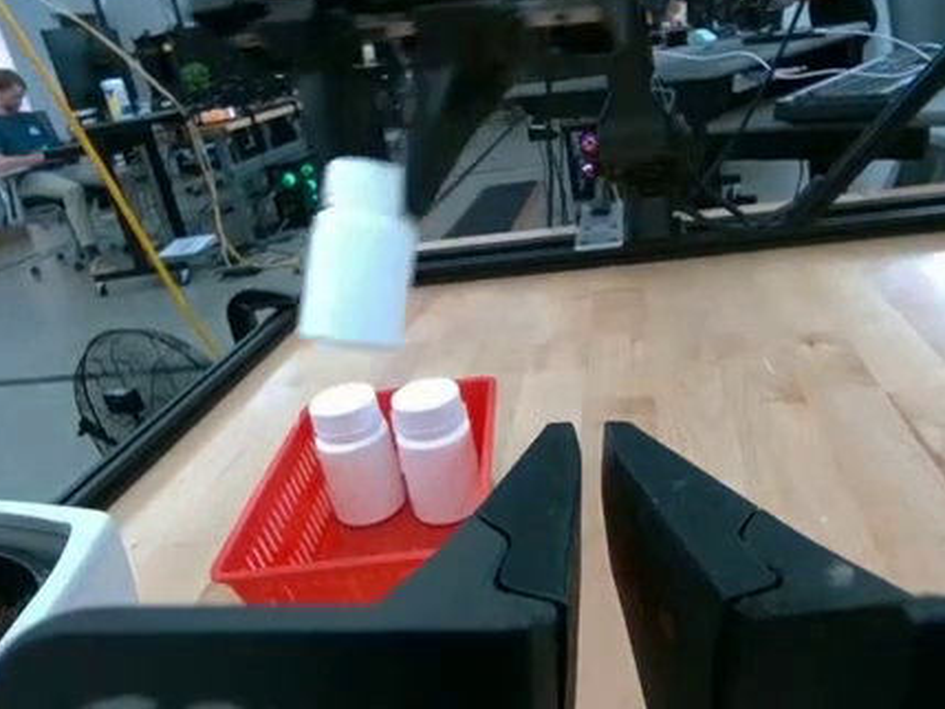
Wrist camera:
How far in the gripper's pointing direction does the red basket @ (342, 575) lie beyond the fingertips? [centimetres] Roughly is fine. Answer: 13
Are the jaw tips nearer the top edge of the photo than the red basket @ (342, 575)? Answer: yes
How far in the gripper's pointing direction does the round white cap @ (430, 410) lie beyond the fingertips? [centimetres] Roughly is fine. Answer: 22
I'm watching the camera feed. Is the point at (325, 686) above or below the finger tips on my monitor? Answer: below
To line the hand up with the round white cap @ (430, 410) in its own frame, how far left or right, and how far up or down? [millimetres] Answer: left by 54 and down by 109
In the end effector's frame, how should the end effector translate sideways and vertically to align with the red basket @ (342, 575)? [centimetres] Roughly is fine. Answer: left by 8 and down by 13
